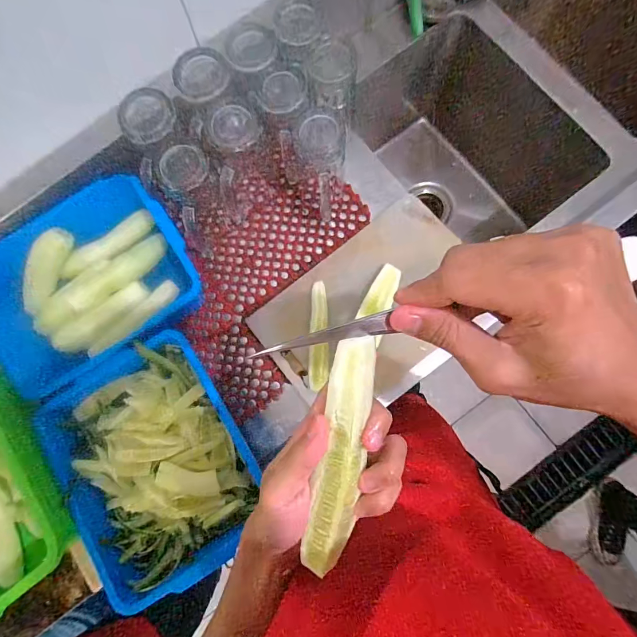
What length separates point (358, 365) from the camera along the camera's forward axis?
212 millimetres

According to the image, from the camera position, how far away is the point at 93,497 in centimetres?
45.5

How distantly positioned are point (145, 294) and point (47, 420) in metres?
0.228

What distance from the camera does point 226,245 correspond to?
2.074 feet

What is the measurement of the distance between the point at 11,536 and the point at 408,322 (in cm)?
65.1

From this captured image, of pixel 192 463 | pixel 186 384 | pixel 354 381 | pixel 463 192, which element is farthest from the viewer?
pixel 463 192

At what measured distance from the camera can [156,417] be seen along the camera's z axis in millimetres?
464

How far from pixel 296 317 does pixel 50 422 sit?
14.88 inches

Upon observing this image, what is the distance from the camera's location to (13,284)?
1.784 ft

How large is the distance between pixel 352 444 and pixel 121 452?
374mm

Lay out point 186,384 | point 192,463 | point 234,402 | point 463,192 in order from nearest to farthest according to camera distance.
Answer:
point 192,463 → point 186,384 → point 234,402 → point 463,192

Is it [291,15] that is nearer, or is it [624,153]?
[291,15]

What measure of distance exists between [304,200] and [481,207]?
0.534 metres

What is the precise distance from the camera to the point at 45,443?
47.1cm

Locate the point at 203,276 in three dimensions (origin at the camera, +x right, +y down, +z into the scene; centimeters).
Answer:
(-19.7, -6.9, 61.7)

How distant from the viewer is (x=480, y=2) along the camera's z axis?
711 millimetres

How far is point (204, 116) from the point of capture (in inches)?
20.52

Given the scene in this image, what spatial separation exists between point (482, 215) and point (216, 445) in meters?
0.847

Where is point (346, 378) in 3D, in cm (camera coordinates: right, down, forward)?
(1.7, 3.7, 21.4)

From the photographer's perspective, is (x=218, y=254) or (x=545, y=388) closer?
(x=545, y=388)

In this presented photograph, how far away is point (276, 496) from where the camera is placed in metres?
0.220

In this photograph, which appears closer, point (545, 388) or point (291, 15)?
point (545, 388)

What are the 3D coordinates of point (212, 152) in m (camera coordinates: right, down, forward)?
(-0.146, -0.225, 0.506)
